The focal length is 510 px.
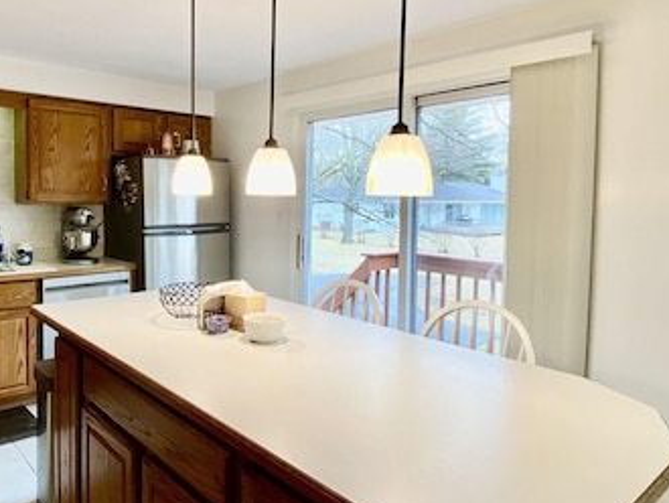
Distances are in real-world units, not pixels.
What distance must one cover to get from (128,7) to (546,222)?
220 cm

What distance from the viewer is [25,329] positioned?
3.09 metres

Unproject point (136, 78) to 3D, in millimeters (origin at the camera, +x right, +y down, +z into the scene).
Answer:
(-1545, -1344, 3708)

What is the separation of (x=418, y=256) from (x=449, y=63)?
1088 millimetres

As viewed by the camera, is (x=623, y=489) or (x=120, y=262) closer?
(x=623, y=489)

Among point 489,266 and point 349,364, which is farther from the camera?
point 489,266

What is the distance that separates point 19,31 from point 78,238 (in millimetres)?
1550

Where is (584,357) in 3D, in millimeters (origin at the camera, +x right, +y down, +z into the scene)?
(1048, 449, 2457)

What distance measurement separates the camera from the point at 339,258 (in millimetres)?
3626

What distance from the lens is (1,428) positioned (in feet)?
9.34

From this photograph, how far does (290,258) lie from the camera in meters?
3.73

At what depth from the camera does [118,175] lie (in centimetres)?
367

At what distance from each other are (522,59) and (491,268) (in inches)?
41.5

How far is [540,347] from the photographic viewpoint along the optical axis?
8.34ft

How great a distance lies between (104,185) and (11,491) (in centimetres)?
215

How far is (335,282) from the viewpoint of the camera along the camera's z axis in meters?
2.50

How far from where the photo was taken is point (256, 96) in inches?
153

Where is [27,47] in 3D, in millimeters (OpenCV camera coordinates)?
(-1923, -1273, 2877)

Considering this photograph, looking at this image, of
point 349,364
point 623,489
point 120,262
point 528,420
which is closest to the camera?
point 623,489

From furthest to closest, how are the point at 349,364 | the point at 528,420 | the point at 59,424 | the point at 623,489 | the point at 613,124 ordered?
the point at 613,124 > the point at 59,424 > the point at 349,364 > the point at 528,420 > the point at 623,489

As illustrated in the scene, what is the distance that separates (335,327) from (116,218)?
247cm

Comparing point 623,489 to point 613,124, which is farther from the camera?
point 613,124

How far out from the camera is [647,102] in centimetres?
225
